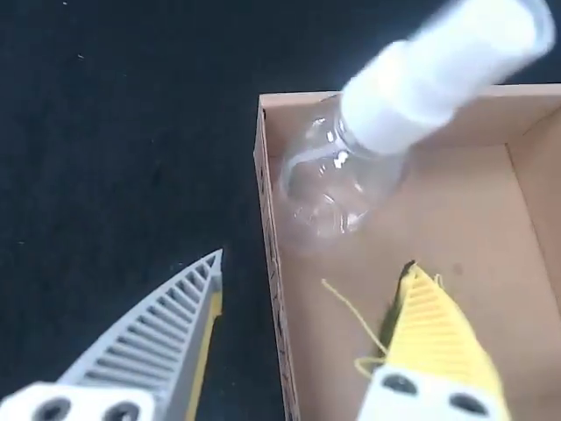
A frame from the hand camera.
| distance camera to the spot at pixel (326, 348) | 194 millimeters |
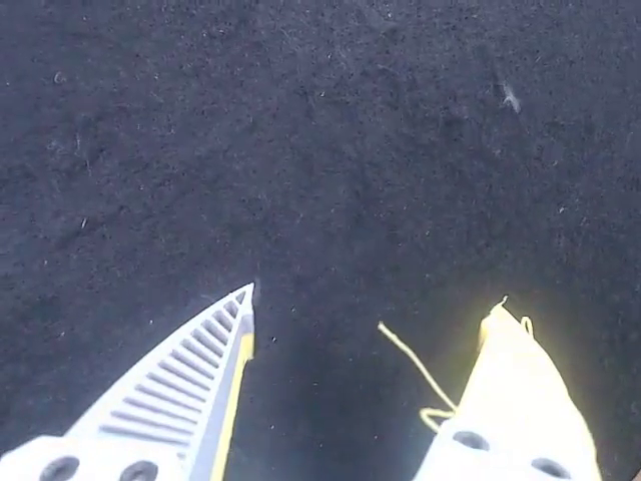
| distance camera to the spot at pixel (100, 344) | 169 millimeters |
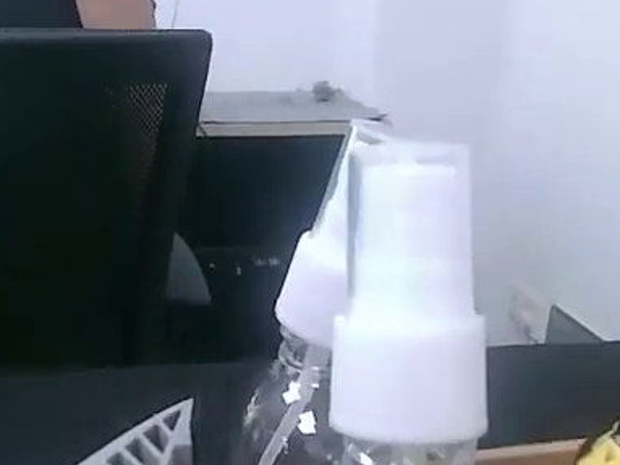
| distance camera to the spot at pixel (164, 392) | 359 millimeters |
